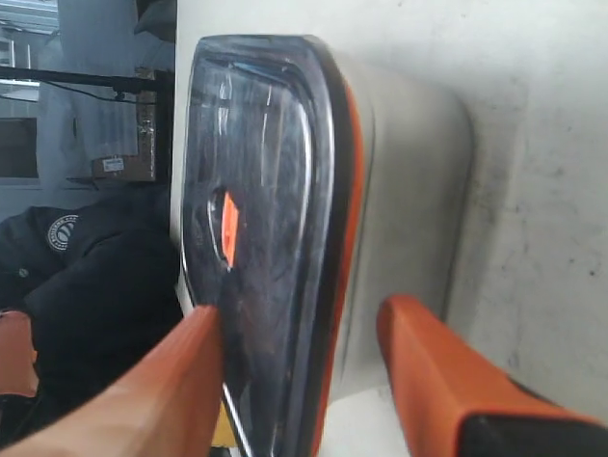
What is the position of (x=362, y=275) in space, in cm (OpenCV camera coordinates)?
(1.9, 1.5, 15.6)

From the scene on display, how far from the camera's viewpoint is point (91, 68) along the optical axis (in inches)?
69.12

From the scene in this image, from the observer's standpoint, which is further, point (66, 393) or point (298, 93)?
point (66, 393)

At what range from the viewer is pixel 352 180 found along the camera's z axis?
0.12 metres

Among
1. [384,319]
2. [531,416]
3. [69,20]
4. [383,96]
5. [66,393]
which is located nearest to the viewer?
[531,416]

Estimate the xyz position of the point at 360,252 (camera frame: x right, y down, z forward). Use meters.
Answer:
(0.018, 0.008, 0.152)

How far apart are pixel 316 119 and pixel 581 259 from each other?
0.09 meters

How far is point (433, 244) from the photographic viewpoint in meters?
0.17

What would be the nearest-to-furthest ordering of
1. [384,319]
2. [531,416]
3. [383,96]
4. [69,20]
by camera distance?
[531,416] → [384,319] → [383,96] → [69,20]

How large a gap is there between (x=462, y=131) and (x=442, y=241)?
40 mm

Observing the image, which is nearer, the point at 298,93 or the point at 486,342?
the point at 298,93

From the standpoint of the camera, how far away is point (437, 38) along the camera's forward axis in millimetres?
190

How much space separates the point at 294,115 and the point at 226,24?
1.394ft

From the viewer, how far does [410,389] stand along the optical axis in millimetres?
103

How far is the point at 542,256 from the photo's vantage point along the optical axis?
0.490 ft

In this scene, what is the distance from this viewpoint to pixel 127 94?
1.47 meters

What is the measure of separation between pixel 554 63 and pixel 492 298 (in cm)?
7.9

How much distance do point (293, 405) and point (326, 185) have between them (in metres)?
0.07

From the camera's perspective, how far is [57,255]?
805 millimetres

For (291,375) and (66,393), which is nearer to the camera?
(291,375)

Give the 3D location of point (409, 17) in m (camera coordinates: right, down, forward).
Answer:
(0.046, -0.093, 0.207)

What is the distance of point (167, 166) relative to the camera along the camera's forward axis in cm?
184.0

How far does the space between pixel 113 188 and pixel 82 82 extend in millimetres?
627
